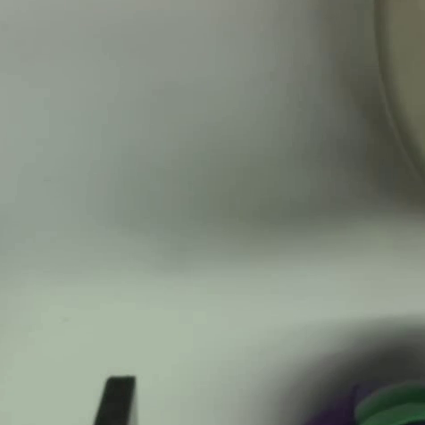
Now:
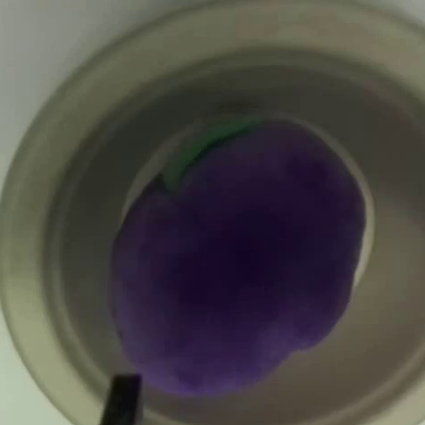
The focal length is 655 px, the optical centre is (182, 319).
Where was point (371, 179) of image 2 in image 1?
out of view
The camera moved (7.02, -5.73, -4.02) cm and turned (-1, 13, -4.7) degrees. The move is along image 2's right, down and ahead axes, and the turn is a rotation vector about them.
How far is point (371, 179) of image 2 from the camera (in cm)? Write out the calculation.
Same point in image 1: out of view, so can't triangulate
Depth ≈ 21.2 cm
